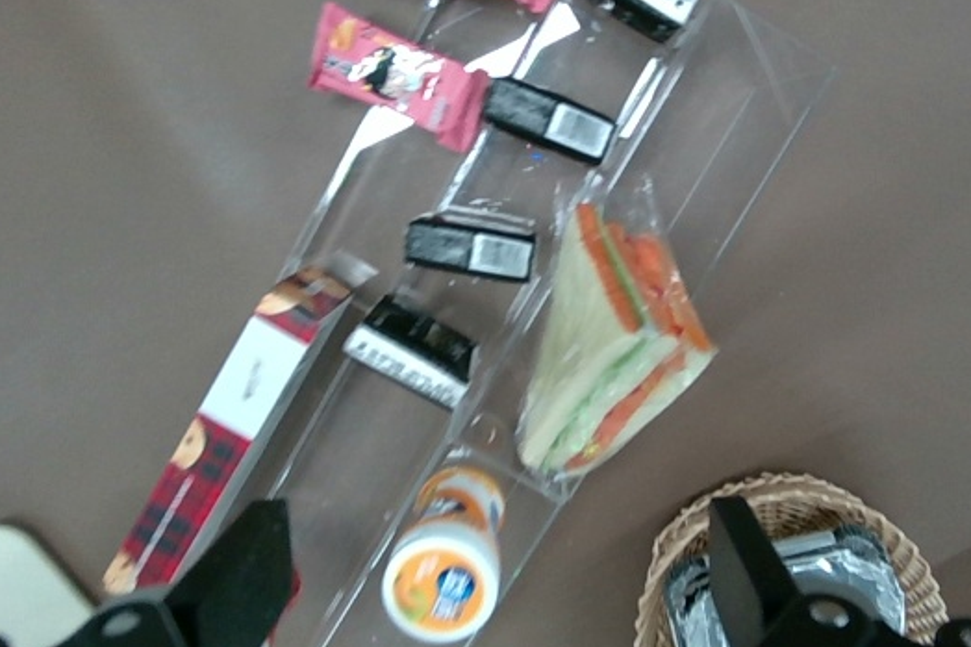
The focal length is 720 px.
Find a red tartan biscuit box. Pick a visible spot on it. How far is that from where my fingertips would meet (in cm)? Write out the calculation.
Where the fingertips would meet: pixel (506, 504), depth ≈ 15.5 cm
Red tartan biscuit box: pixel (256, 382), depth ≈ 45.1 cm
Ahead = object depth - fingertip depth = 45.1 - 15.5 = 29.6 cm
Right of the fingertips ≈ -17.7 cm
Down from the fingertips ≈ 2.5 cm
Total distance = √(ahead² + right² + down²) = √(29.6² + (-17.7)² + 2.5²) = 34.6 cm
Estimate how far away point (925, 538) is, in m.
0.576
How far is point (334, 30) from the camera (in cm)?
46.9
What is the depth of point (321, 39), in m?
0.474
